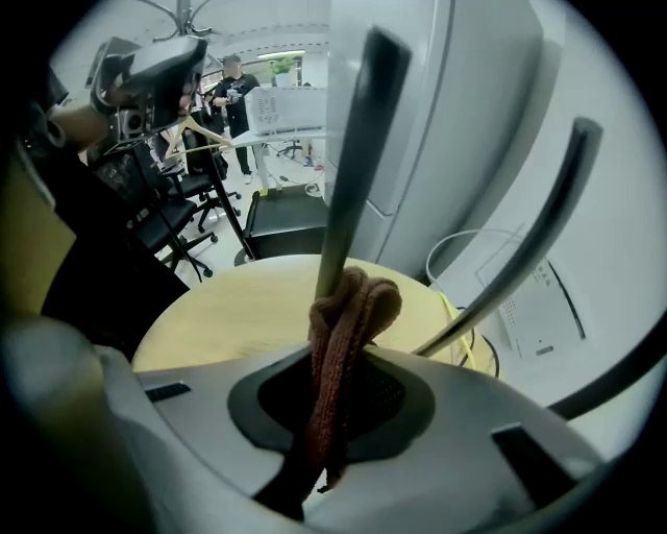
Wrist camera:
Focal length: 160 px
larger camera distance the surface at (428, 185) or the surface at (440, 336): the surface at (428, 185)
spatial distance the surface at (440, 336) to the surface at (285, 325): 173 millimeters
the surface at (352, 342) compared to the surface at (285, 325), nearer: the surface at (352, 342)
